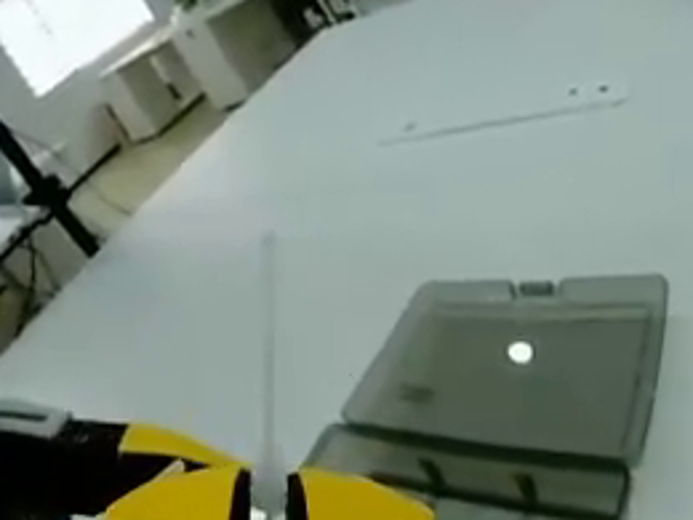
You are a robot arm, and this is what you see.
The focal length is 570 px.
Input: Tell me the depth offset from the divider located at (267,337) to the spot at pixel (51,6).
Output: ~404.0 cm
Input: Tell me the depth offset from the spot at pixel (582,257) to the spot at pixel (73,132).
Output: ~436.9 cm
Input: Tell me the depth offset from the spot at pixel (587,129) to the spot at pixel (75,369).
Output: ~10.4 cm
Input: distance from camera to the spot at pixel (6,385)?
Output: ~62.4 cm
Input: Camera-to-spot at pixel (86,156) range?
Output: ~484.9 cm
